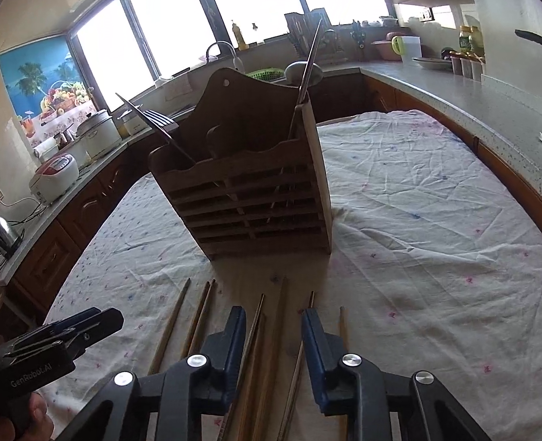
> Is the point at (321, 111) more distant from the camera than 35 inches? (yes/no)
yes
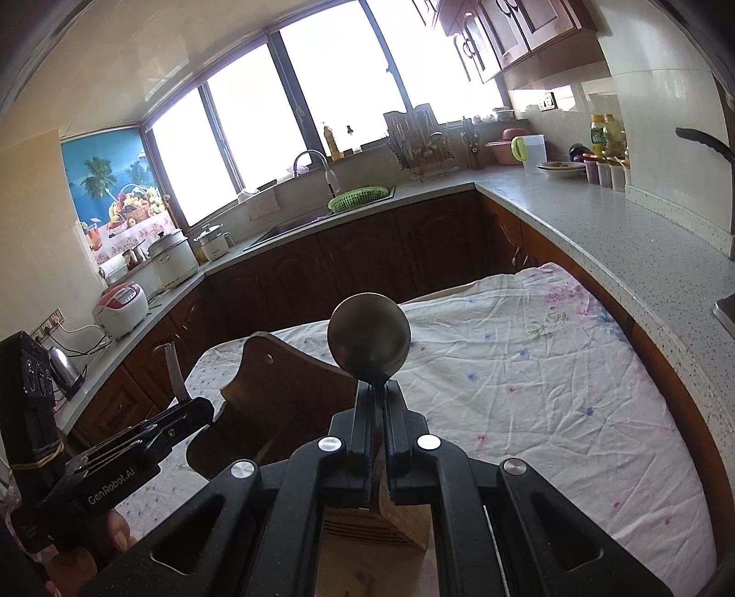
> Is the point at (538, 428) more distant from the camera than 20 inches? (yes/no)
no
